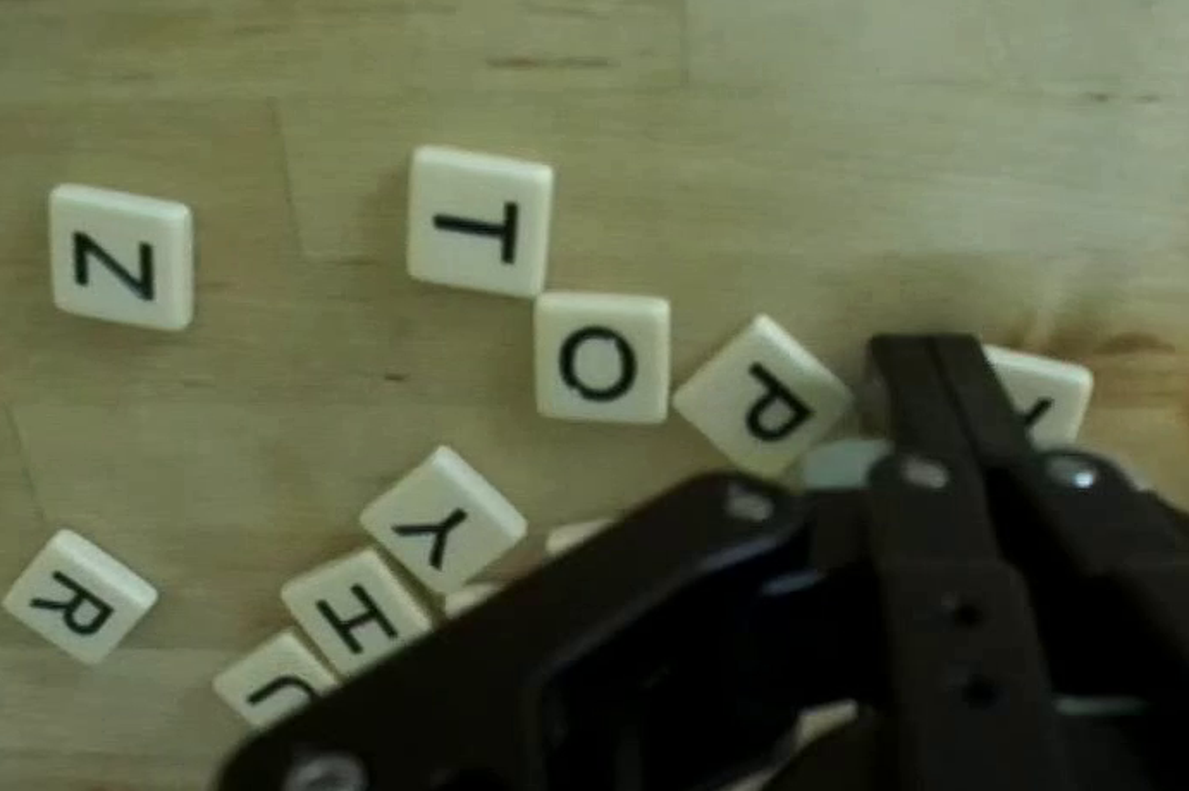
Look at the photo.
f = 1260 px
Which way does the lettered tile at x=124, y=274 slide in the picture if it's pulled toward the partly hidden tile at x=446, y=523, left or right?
Right
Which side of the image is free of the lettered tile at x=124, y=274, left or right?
Right
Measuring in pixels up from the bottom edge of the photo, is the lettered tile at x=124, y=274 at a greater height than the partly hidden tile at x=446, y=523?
Yes
